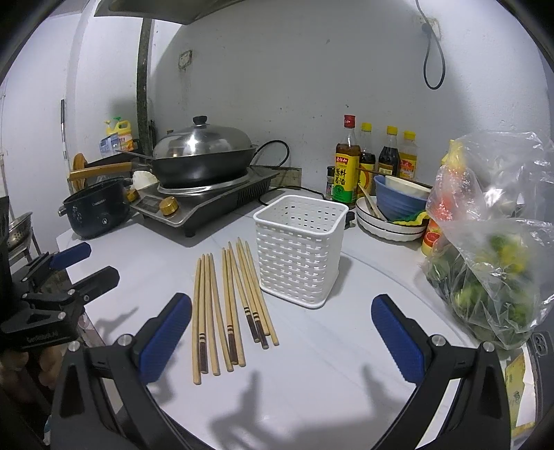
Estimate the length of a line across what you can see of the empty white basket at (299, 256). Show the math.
Actual span ~ 15.5 cm
Opposite edges: (287, 300), (303, 196)
Apparent span = sqrt((303 - 287)**2 + (300 - 196)**2) = 105 px
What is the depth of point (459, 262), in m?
0.23
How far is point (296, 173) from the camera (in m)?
0.73
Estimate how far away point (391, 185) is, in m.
0.40
